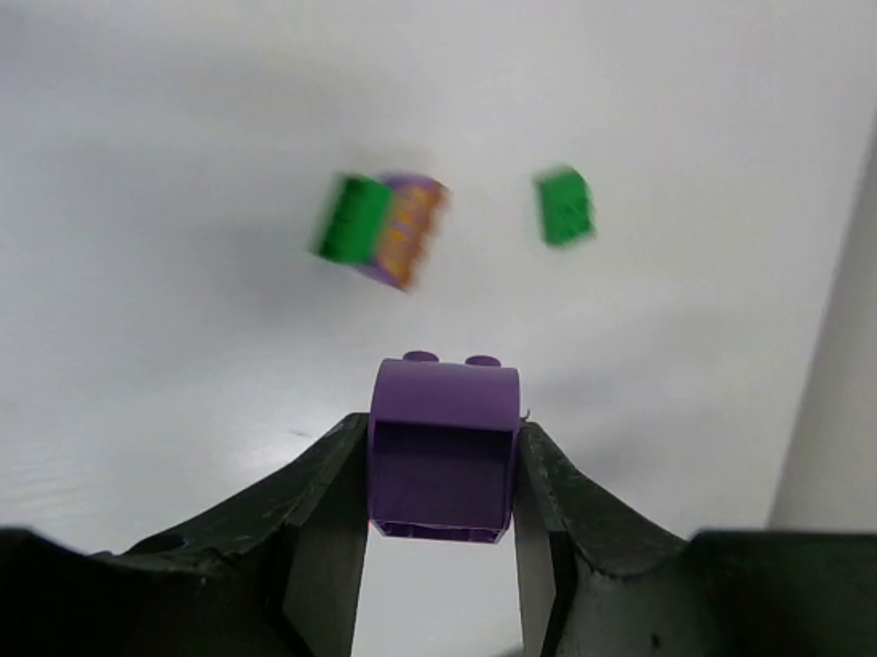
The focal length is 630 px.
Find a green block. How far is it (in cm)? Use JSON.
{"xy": [361, 207], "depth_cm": 32.3}
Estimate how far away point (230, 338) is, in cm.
33.2
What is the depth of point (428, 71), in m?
0.358
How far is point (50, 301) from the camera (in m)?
0.278
